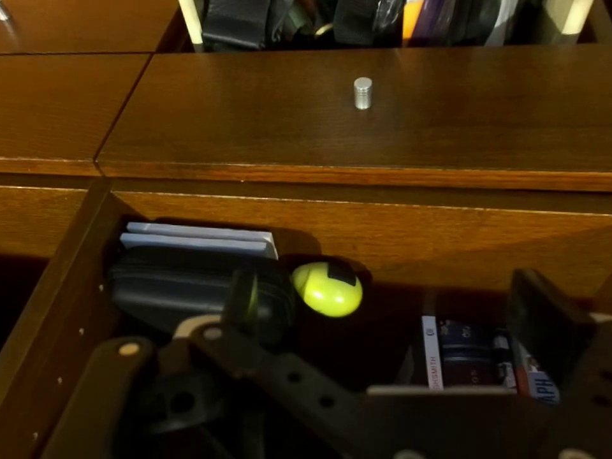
> For this image, determine the depth of point [156, 238].
a: 65.9 cm
b: 32.3 cm
b
> I'd like the distance from the camera to point [188, 366].
a: 11.1 cm
b: 7.9 cm
c: 5.5 cm
a
> what is distance of point [451, 284] to the camera
a: 361.8 cm
b: 165.5 cm
c: 75.7 cm
d: 34.6 cm
d
> what depth is point [169, 226] at
a: 11.2 cm
b: 32.8 cm
c: 19.2 cm
b
